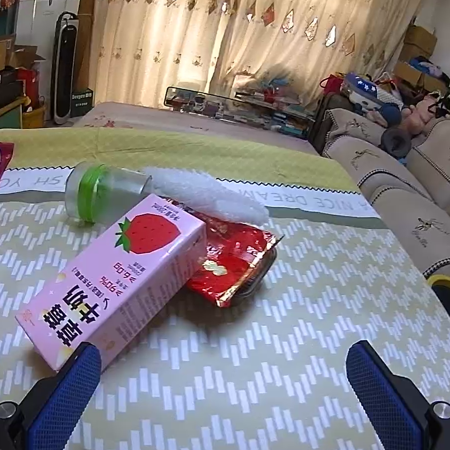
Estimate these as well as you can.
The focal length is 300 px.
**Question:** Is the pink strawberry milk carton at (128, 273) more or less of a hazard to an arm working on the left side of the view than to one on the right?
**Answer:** more

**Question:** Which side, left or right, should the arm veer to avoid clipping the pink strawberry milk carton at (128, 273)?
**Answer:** right

